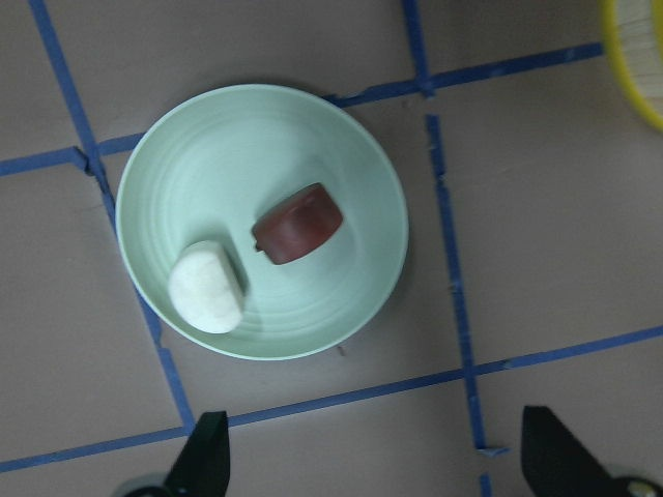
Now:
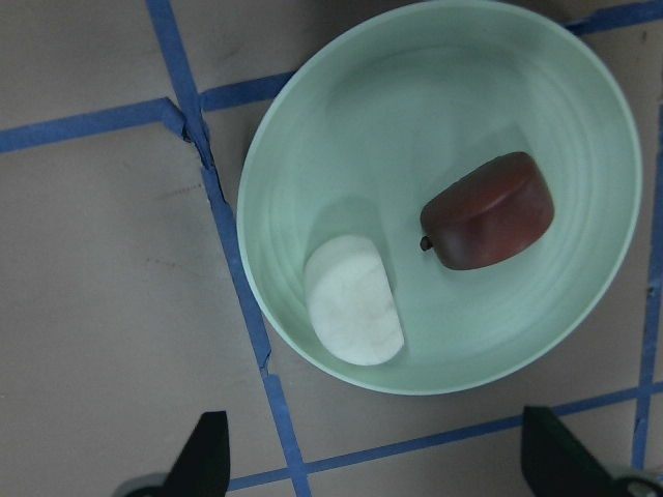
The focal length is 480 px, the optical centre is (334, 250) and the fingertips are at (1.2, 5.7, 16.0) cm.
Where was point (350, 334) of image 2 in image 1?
[198, 308]
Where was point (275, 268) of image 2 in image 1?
[154, 265]
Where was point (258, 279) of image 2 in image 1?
[137, 271]
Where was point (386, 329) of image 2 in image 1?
[226, 305]
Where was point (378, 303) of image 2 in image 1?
[216, 286]
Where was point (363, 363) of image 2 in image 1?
[212, 331]
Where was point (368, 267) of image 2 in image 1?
[206, 260]
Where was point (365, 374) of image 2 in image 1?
[222, 343]
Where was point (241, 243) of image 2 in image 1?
[121, 245]
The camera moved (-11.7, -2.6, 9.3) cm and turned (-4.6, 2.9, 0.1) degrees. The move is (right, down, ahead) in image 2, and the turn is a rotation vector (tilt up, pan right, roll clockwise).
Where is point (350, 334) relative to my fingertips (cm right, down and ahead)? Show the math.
Match in image 1: (198, 308)
Lens distortion: small
With the camera's turn undone = (198, 308) rotated by (4.6, -2.9, -0.1) degrees = (172, 270)
Shift in x = 172 − 350 = -178 px
Pixels from centre = 172 − 334 = -162 px
Depth = (focal length × move right − pixels from centre × move ahead) ÷ shift = (480 × (-11.7) − (-162) × 9.3) ÷ (-178) = (-5616 − (-1506.6)) ÷ (-178) = -4109.4 ÷ (-178) = 23.1 cm
Right of the camera = (x − centre x) × depth ÷ focal length = (350 − 334) × 23.1 ÷ 480 = 0.8 cm
Down from the camera = (y − centre y) × depth ÷ focal length = (334 − 250) × 23.1 ÷ 480 = 4.0 cm
From the fingertips = (right, down, depth) − fingertips = (0.8, 4.0, 23.1) − (1.2, 5.7, 16.0) = (-0.4, -1.7, 7.1) cm
Between the fingers? no
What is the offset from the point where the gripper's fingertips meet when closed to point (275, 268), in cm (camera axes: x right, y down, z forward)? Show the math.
Match in image 1: (154, 265)
Lens distortion: small
With the camera's turn undone = (154, 265) rotated by (4.6, -2.9, -0.1) degrees = (126, 227)
Shift in x = 126 − 275 = -149 px
Pixels from centre = 126 − 334 = -208 px
Depth = (focal length × move right − pixels from centre × move ahead) ÷ shift = (480 × (-11.7) − (-208) × 9.3) ÷ (-149) = (-5616 − (-1934.4)) ÷ (-149) = -3681.6 ÷ (-149) = 24.7 cm
Right of the camera = (x − centre x) × depth ÷ focal length = (275 − 334) × 24.7 ÷ 480 = -3.0 cm
Down from the camera = (y − centre y) × depth ÷ focal length = (268 − 250) × 24.7 ÷ 480 = 0.9 cm
From the fingertips = (right, down, depth) − fingertips = (-3.0, 0.9, 24.7) − (1.2, 5.7, 16.0) = (-4.2, -4.8, 8.7) cm
Between the fingers? no
